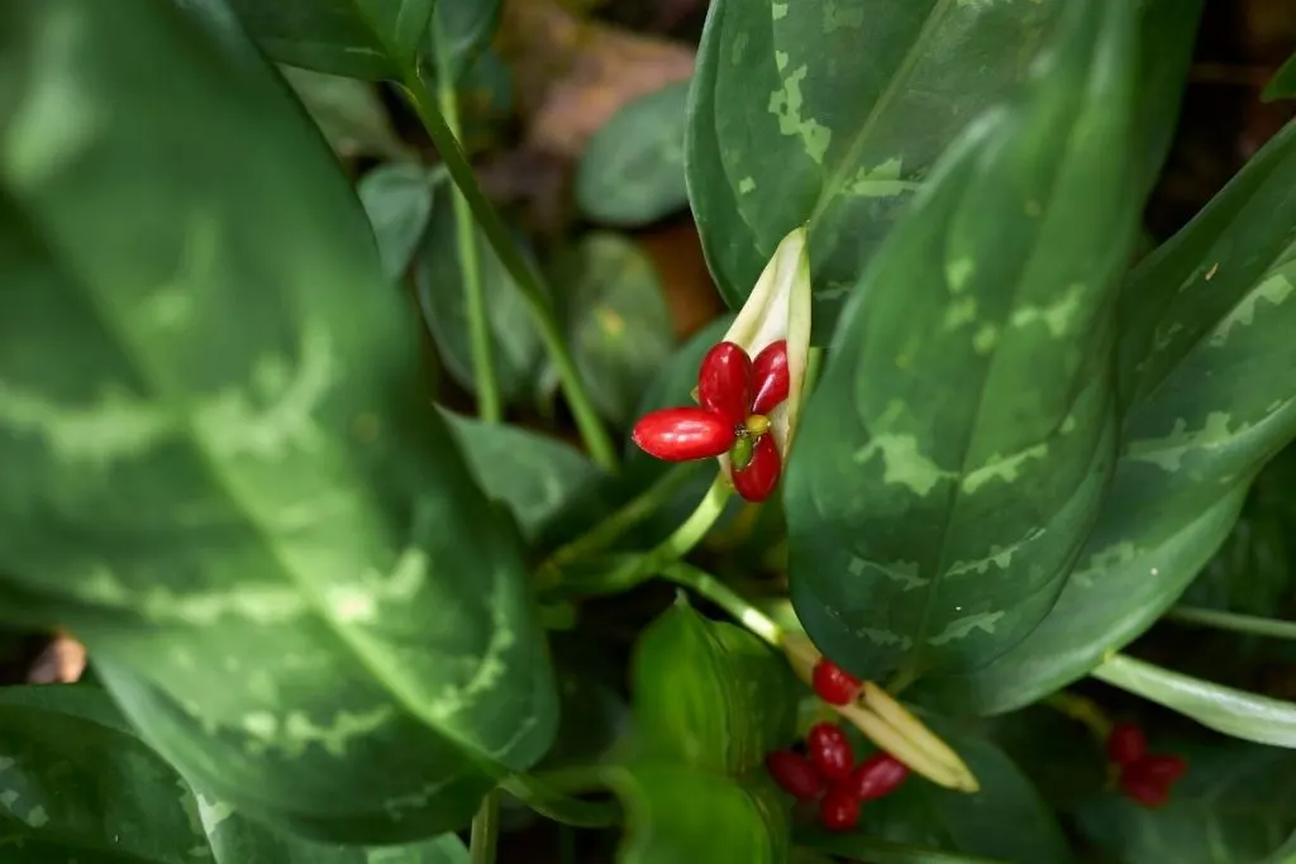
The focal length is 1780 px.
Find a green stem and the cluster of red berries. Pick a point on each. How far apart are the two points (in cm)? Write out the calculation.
Green stem: pixel (517, 270), depth ≈ 34.3 cm
Cluster of red berries: pixel (727, 418), depth ≈ 27.1 cm
Offset across the image ≈ 4.7 cm
Depth offset = 34.3 - 27.1 = 7.2 cm
Total distance = √(offset across the image² + depth offset²) = √(4.7² + 7.2²) = 8.6 cm
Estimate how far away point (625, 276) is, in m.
0.446
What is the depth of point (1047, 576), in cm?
26.9
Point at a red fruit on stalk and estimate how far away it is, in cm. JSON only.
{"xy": [684, 434], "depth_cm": 27.2}
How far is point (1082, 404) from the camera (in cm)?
24.1
